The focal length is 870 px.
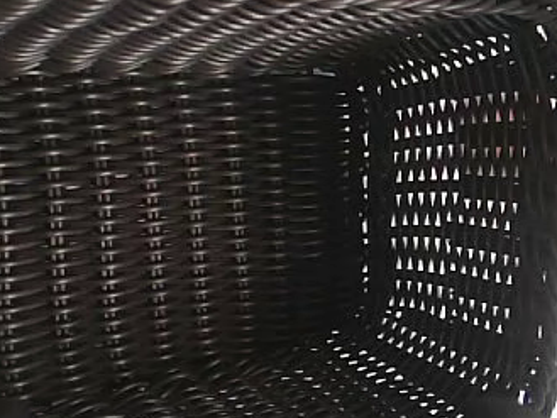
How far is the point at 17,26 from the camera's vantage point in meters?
0.249

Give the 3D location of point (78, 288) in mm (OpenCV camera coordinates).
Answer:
(-76, 30, 330)

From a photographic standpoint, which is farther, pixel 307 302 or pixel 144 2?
pixel 307 302

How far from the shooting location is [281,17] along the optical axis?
0.273m

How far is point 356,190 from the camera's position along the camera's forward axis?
0.405m

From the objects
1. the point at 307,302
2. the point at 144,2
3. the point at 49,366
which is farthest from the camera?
the point at 307,302

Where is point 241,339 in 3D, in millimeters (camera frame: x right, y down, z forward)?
(-16, 57, 378)

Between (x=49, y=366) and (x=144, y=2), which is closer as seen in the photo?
(x=144, y=2)

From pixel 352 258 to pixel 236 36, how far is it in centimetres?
15.1

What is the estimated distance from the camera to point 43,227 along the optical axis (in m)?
0.320

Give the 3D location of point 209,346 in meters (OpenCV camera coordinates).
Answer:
(-0.029, 0.058, 0.368)

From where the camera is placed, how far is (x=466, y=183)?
366mm

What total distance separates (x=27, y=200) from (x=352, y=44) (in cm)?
13.4

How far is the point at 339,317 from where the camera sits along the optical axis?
16.12 inches

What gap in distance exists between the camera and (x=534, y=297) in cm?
34.7

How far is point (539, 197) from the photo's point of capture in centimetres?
34.1

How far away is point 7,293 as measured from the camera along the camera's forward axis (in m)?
0.313

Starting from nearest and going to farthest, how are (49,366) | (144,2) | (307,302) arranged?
(144,2), (49,366), (307,302)

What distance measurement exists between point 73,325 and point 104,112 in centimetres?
8.1

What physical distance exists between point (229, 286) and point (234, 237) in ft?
0.070

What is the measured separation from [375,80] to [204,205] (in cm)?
9.6

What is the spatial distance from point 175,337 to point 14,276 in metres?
0.074
